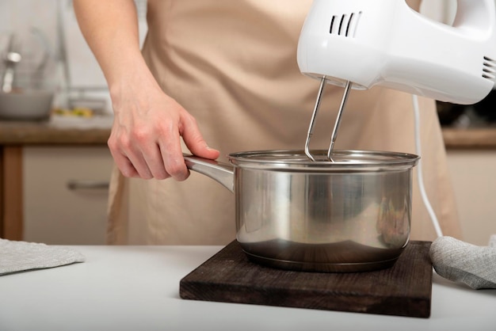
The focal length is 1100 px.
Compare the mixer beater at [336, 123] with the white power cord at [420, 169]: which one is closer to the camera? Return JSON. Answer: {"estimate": "mixer beater"}
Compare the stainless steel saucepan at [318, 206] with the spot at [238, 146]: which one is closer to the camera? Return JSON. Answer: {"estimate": "stainless steel saucepan at [318, 206]"}
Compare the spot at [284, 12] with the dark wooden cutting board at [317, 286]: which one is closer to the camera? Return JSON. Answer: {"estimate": "dark wooden cutting board at [317, 286]"}
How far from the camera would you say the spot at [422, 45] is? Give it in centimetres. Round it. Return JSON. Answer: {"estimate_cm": 102}
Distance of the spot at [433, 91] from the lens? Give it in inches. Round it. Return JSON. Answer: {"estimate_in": 42}
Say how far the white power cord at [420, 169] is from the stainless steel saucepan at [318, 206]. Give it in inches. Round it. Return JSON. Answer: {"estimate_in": 17}
